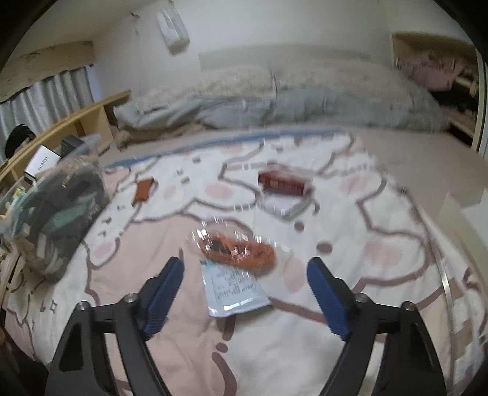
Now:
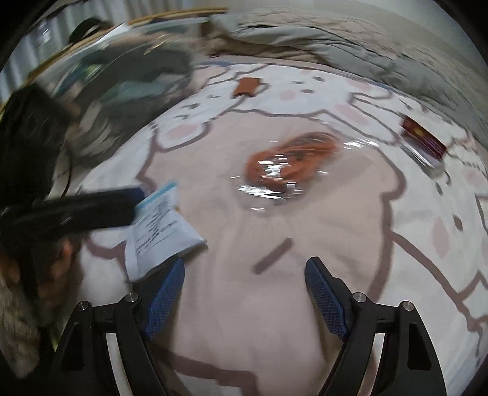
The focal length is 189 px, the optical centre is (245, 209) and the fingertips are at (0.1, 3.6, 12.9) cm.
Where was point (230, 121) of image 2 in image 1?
[129, 235]
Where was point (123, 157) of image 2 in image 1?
[72, 275]
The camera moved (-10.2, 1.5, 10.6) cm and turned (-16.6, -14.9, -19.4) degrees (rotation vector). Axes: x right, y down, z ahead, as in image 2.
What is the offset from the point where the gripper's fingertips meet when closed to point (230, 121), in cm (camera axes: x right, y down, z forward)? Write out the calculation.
In image 1: (129, 235)
Lens distortion: too large to triangulate
Depth by eye ~ 24.9 cm
Right of the camera ~ -2.2 cm
Down from the camera ~ -12.6 cm
Offset = (right, down, depth) - fingertips = (-2.2, -12.6, 24.9) - (0.1, 3.6, 12.9) = (-2.3, -16.2, 12.0) cm
Between the fingers? no
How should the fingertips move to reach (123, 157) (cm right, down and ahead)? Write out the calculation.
In image 1: (72, 275)
Lens distortion: too large to triangulate
Depth by eye ~ 23.2 cm
Right of the camera ~ -18.4 cm
Down from the camera ~ -7.8 cm
Offset = (right, down, depth) - fingertips = (-18.4, -7.8, 23.2) - (0.1, 3.6, 12.9) = (-18.5, -11.4, 10.3) cm
Between the fingers? no
